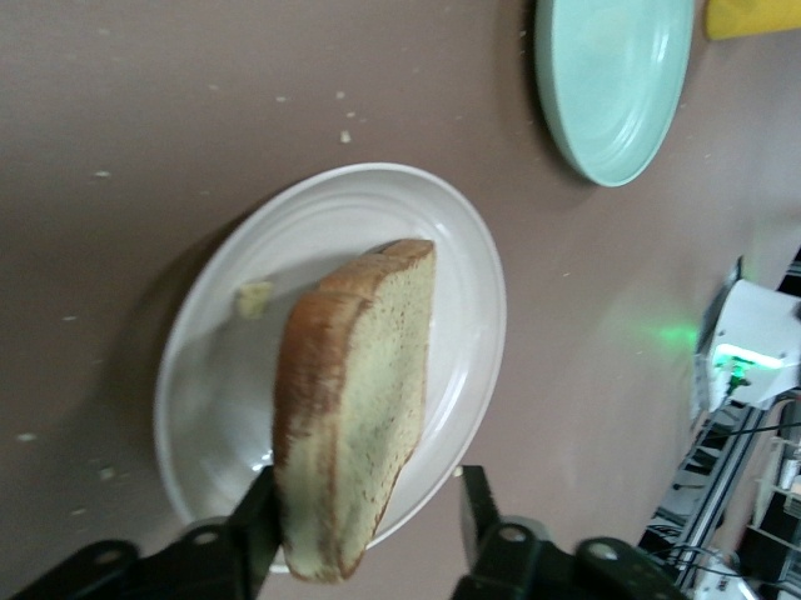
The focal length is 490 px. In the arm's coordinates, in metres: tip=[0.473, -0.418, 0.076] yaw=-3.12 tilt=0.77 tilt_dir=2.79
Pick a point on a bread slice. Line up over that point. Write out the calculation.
Bread slice: at (354, 346)
Going straight down, the gripper lands at: (362, 478)
Gap right in the image ≈ -0.007 m
Gap up in the image ≈ 0.056 m
Image right, in the arm's axes = (cos(yaw), sin(yaw)) = (cos(-3.12), sin(-3.12)) = (-1.000, -0.022)
Image up, in the arm's axes = (-sin(yaw), cos(yaw)) = (0.022, -1.000)
Move = gap right · image right + gap up · image up = -0.007 · (-1.000, -0.022) + 0.056 · (0.022, -1.000) = (0.008, -0.056) m
Goal = tip + move = (0.473, -0.418) + (0.008, -0.056) = (0.481, -0.474) m
Length of the move = √(0.008² + (-0.056)²) = 0.057 m
Already lined up (within 0.02 m)? 0.057 ≥ 0.02, so no
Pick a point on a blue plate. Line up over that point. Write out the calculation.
Blue plate: at (610, 59)
Going straight down, the gripper lands at: (362, 478)
Gap right in the image ≈ 0.295 m
Gap up in the image ≈ 0.163 m
Image right, in the arm's axes = (cos(yaw), sin(yaw)) = (cos(-3.12), sin(-3.12)) = (-1.000, -0.022)
Image up, in the arm's axes = (-sin(yaw), cos(yaw)) = (0.022, -1.000)
Move = gap right · image right + gap up · image up = 0.295 · (-1.000, -0.022) + 0.163 · (0.022, -1.000) = (-0.291, -0.169) m
Goal = tip + move = (0.473, -0.418) + (-0.291, -0.169) = (0.182, -0.587) m
Length of the move = √((-0.291)² + (-0.169)²) = 0.337 m
Already lined up (within 0.02 m)? 0.337 ≥ 0.02, so no
